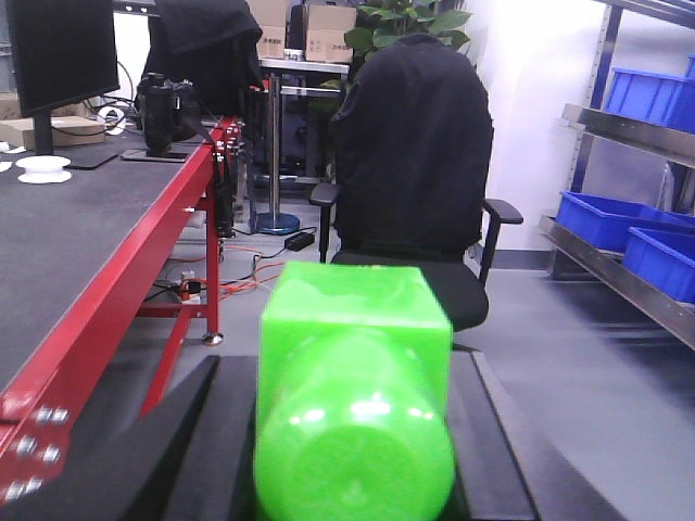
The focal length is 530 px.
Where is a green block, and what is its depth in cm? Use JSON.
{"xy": [352, 402], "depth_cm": 7.6}
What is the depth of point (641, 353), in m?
2.32
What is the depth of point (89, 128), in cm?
160.1
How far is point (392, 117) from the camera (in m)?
1.94
